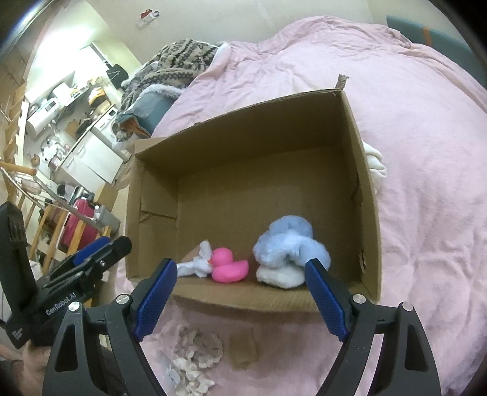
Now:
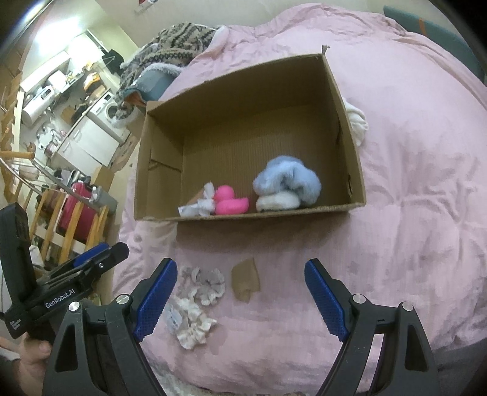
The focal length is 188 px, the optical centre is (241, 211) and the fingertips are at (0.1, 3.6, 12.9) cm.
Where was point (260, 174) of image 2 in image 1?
[262, 239]
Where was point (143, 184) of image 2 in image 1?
[134, 240]
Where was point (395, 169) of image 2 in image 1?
[411, 220]
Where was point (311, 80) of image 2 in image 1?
[326, 120]
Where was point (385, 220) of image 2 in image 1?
[397, 288]
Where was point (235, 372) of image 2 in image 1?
out of view
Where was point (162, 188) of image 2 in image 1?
[155, 241]
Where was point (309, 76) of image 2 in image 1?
[324, 115]
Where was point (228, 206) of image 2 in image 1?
[225, 273]
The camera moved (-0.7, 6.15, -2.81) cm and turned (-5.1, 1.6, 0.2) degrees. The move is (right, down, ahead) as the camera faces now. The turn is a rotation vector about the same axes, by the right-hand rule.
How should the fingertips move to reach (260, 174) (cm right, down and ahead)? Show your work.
Match in image 1: (262, 239)
Lens distortion: small
Without the rotation = (262, 239) rotated by (5.1, -1.6, -0.2) degrees = (257, 222)
Shift in y = 222 - 174 = 48 px
Pixels from centre = 222 - 211 = 11 px
Depth = (focal length · move down - pixels from centre · move ahead) / shift = (188 · 6.15 - 11 · (-2.81)) / 48 = (1156.2 - (-30.91)) / 48 = 1187.11 / 48 = 24.7 cm
Right of the camera = (x - centre x) · depth / focal length = (260 - 241) · 24.7 / 188 = 2.5 cm
Down from the camera = (y - centre y) · depth / focal length = (174 - 211) · 24.7 / 188 = -4.9 cm
From the fingertips = (right, down, depth) - fingertips = (2.5, -4.9, 24.7) - (0.1, 3.6, 12.9) = (2.4, -8.5, 11.8) cm
Between the fingers? no
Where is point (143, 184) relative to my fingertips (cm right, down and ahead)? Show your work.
Match in image 1: (134, 240)
Lens distortion: too large to triangulate
Depth ≈ 25.6 cm
Right of the camera ≈ -14.9 cm
Down from the camera ≈ -4.0 cm
From the fingertips = (right, down, depth) - fingertips = (-14.9, -4.0, 25.6) - (0.1, 3.6, 12.9) = (-15.0, -7.6, 12.7) cm
Between the fingers? no
